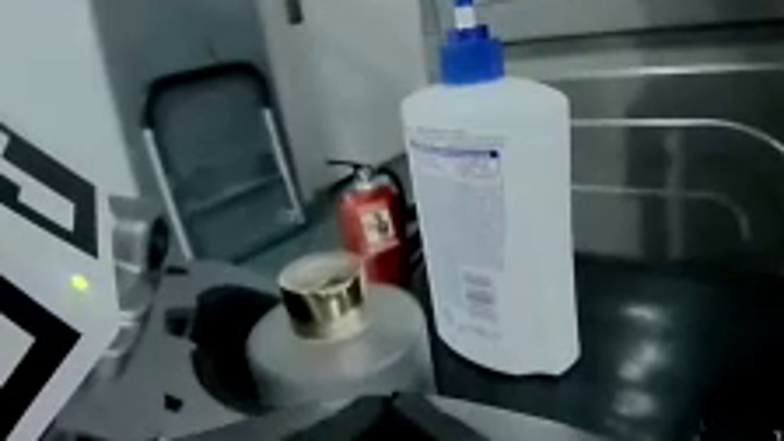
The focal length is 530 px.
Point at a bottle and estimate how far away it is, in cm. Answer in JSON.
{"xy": [344, 337], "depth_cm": 17.2}
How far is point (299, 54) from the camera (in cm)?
228.6
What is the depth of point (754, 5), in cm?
43.2
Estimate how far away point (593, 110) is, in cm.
56.6
